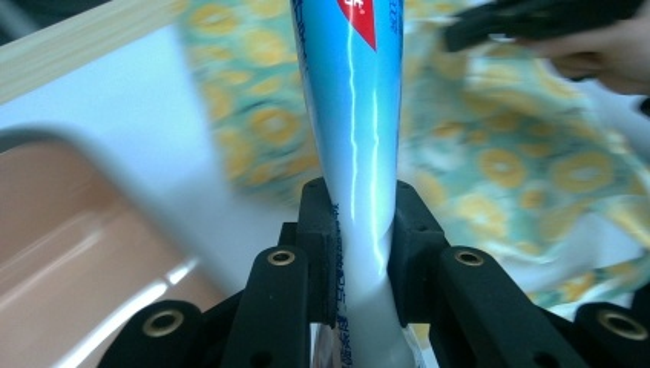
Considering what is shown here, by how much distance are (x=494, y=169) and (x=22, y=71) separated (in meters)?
0.47

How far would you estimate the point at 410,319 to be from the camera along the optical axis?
80 millimetres

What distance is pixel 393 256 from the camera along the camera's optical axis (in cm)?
8.4

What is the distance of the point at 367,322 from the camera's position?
3.08 inches

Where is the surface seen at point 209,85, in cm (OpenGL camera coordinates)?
(-10.9, 9.3, -31.3)

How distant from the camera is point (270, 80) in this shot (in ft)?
1.07

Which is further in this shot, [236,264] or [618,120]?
[618,120]

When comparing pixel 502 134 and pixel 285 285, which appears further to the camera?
pixel 502 134

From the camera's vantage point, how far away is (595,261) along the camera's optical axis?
287mm

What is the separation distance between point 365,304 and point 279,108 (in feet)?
0.86

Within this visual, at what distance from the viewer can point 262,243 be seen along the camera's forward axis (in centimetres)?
25.8

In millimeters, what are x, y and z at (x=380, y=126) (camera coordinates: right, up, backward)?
(14, 15, -87)

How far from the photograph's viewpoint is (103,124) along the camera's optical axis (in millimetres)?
286

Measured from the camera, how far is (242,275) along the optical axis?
24.5 centimetres

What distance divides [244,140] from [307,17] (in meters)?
0.22

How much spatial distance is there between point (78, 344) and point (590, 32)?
16.11 inches

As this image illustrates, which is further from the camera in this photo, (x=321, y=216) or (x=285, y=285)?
(x=321, y=216)

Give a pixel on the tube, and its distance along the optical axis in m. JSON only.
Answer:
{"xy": [356, 115], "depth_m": 0.086}
